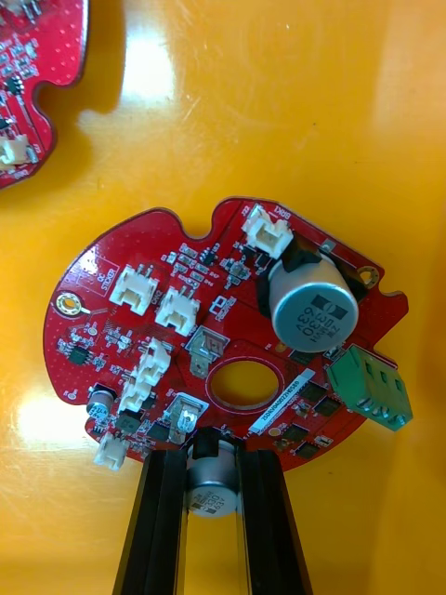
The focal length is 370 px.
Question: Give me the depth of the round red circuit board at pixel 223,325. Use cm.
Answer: 9.3 cm

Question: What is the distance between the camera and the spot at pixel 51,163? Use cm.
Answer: 9.3 cm

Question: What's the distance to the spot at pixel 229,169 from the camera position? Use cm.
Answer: 9.3 cm

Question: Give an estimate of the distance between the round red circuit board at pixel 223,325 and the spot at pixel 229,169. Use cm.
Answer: 4.0 cm

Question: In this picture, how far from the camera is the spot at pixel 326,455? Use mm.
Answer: 117 mm

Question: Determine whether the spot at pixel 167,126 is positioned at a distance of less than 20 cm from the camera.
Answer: Yes

